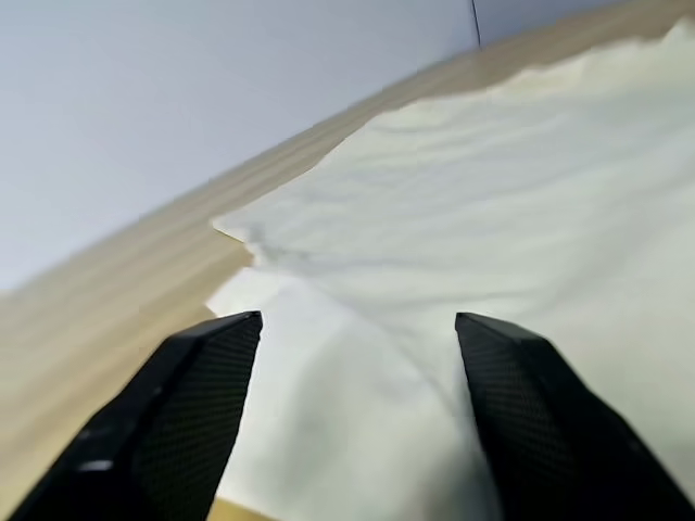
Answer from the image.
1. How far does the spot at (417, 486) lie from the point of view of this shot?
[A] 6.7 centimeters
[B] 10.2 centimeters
B
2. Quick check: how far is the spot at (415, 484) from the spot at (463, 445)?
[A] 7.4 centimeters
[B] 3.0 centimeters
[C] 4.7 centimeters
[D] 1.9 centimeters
D
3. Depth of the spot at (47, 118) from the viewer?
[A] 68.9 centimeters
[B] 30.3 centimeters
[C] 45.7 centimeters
C
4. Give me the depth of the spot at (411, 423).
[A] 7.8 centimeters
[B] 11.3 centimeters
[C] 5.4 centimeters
B
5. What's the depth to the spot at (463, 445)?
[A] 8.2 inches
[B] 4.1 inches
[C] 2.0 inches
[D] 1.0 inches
B
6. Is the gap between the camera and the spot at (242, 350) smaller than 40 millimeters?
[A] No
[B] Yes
A
